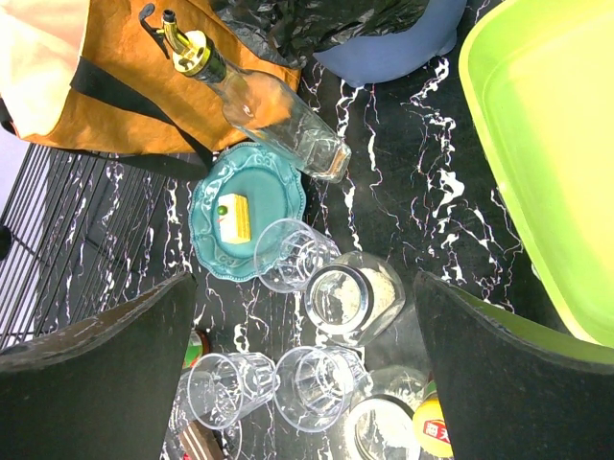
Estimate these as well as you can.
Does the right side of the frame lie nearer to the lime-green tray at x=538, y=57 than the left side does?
Yes.

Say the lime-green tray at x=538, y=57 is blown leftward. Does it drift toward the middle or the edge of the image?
The middle.

